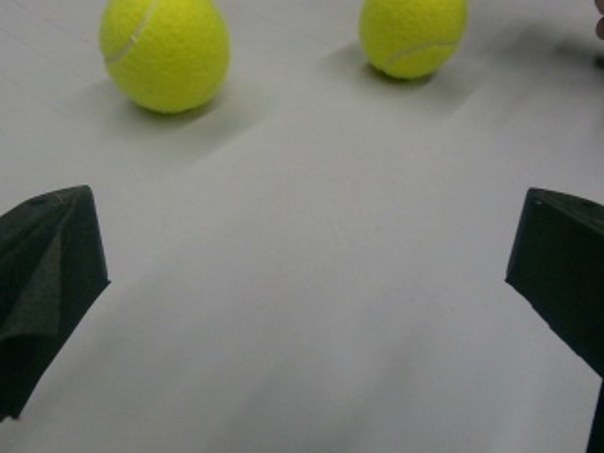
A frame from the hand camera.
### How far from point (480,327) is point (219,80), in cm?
Around 18 centimeters

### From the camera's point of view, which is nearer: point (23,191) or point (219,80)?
Point (23,191)

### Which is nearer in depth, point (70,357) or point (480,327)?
Point (70,357)

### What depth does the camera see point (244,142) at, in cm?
Around 22 centimeters

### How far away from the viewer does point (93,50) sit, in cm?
Around 28 centimeters

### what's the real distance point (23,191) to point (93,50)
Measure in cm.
Around 14 centimeters

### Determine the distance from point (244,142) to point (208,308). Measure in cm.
Around 10 centimeters

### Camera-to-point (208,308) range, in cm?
Around 16 centimeters

